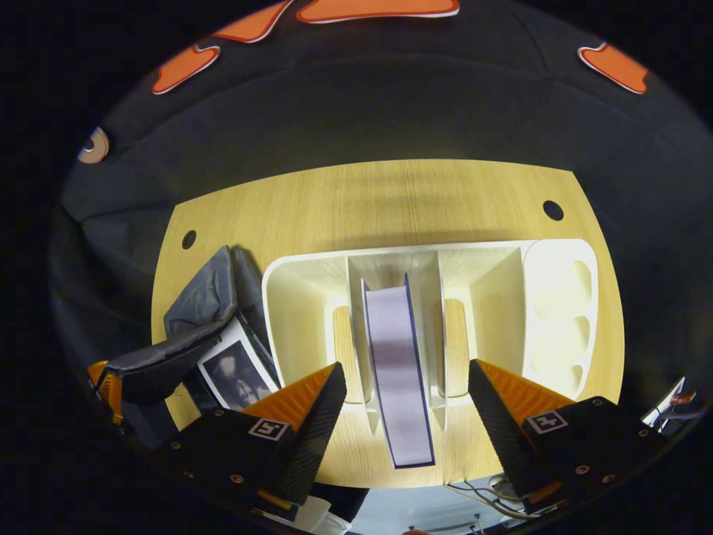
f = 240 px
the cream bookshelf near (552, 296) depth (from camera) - 18.2 cm
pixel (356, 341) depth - 20.9 cm
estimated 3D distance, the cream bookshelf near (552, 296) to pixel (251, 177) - 65.4 cm
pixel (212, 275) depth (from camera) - 39.5 cm
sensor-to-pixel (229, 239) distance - 49.4 cm
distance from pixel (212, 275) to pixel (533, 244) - 49.5 cm
